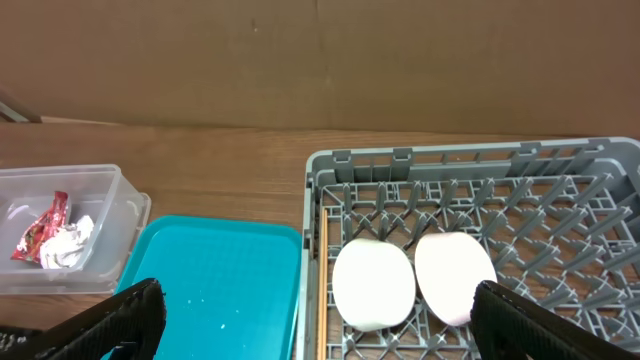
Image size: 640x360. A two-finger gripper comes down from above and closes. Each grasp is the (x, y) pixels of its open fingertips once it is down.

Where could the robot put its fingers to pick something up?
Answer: [[519, 210], [542, 235]]

